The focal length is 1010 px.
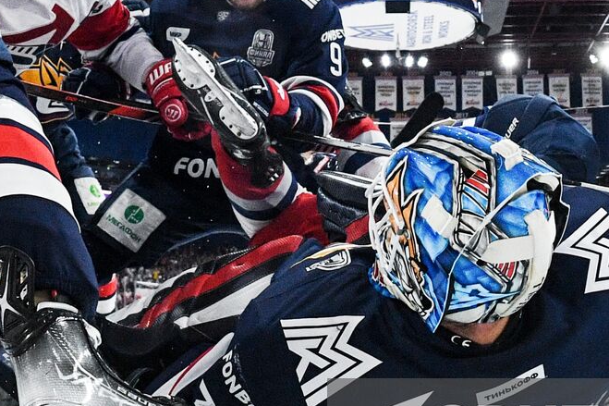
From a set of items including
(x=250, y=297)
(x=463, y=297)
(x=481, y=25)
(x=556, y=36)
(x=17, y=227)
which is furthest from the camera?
(x=556, y=36)

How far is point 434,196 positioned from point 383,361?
264mm

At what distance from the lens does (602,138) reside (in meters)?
21.0

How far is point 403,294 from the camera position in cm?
145

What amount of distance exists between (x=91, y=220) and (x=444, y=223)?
2.21 metres

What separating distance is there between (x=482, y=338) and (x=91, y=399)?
65 centimetres

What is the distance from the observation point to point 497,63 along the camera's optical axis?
20674 millimetres

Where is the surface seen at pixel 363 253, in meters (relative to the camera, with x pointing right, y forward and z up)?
(0.09, 1.62, -0.08)

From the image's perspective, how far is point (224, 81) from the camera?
8.52ft

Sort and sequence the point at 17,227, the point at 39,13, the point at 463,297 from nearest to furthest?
the point at 17,227 < the point at 463,297 < the point at 39,13

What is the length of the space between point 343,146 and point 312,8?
0.62 meters

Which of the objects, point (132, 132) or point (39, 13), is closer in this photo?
point (39, 13)

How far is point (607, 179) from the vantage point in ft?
63.2

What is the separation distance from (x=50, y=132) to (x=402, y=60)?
16051 mm

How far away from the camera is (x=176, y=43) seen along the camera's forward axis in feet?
8.42

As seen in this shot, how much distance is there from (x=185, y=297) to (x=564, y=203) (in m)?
0.72

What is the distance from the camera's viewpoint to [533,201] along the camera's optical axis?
4.55 ft

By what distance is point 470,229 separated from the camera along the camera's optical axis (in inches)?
53.6

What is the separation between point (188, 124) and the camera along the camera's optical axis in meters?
2.96

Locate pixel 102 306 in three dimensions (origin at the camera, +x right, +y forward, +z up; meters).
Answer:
(-0.72, 3.59, -0.37)

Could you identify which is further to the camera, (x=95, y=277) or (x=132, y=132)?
(x=132, y=132)

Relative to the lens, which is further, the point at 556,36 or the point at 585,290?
the point at 556,36

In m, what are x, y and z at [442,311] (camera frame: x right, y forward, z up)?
(0.19, 1.41, -0.15)
